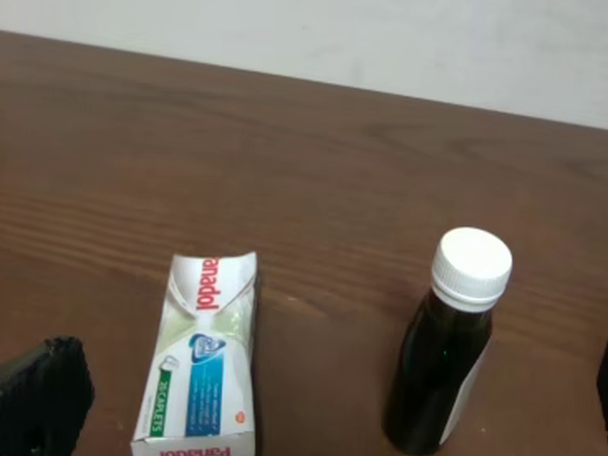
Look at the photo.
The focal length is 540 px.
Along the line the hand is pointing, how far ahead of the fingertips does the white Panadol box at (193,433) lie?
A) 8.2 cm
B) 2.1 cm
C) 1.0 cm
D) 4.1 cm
A)
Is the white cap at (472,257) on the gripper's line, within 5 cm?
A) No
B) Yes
A)
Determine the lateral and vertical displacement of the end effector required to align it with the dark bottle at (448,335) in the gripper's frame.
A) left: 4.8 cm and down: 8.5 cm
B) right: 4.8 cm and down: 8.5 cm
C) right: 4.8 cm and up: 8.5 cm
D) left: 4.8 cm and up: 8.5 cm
B)
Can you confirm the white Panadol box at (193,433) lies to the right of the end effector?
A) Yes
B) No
B)
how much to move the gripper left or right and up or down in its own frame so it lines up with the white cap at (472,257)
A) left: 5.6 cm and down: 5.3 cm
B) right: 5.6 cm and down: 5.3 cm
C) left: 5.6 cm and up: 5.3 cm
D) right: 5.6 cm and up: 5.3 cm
B)
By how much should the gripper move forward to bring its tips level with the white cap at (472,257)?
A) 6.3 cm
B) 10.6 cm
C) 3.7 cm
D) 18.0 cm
B)
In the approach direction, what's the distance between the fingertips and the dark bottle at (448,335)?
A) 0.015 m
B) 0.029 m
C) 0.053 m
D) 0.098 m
D)
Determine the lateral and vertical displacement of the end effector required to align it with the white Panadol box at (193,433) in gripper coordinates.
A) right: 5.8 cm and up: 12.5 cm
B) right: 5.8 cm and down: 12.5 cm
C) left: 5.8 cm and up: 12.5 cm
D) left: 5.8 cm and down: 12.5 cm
D)
